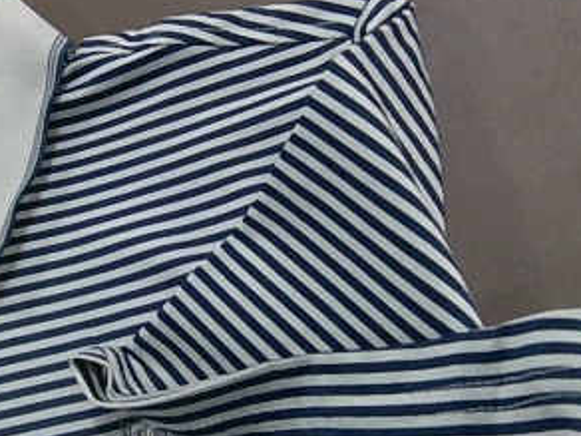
The picture puts point (x=472, y=417) at a depth of 0.251 meters.
From where the picture was taken, point (x=70, y=335) is about 0.315 meters away.
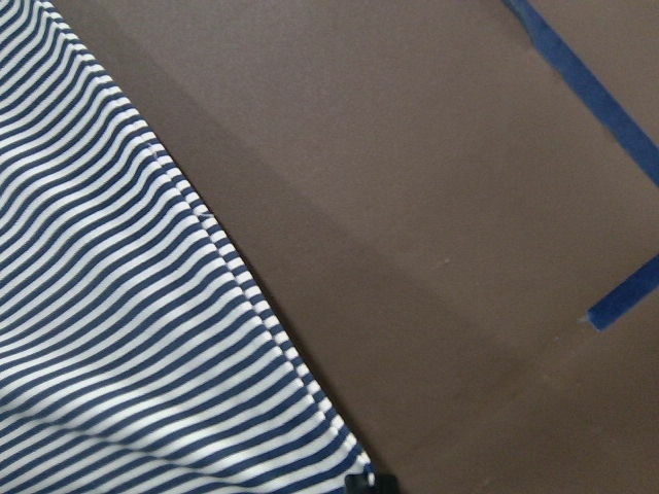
The picture puts point (x=116, y=70) at a depth of 0.208 meters.
From where the picture was taken, point (x=490, y=436) is about 0.193 meters away.
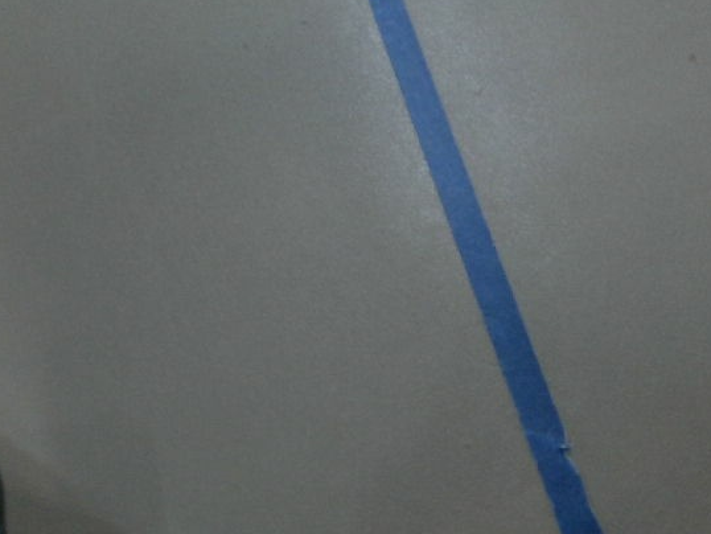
The picture puts point (x=520, y=228) at a depth of 0.176 meters.
From where the picture was taken, point (x=42, y=389) is about 0.190 meters away.
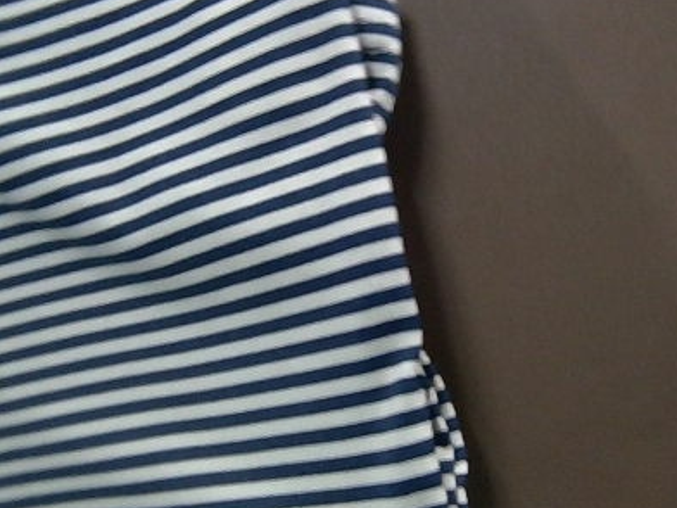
The picture puts point (x=97, y=220) at a depth of 0.216 meters.
From where the picture was taken, point (x=472, y=431) is about 0.198 meters away.
